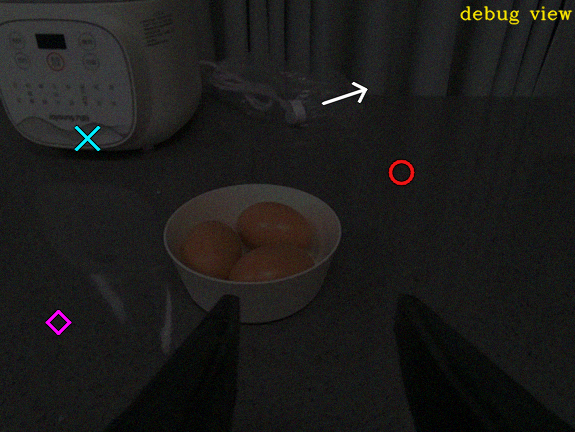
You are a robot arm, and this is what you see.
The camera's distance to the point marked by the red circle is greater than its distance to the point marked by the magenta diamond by nineteen centimetres.
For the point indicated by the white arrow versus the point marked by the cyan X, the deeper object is the point indicated by the white arrow.
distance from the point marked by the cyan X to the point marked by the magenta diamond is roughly twenty-four centimetres
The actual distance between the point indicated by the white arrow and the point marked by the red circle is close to twenty-nine centimetres.
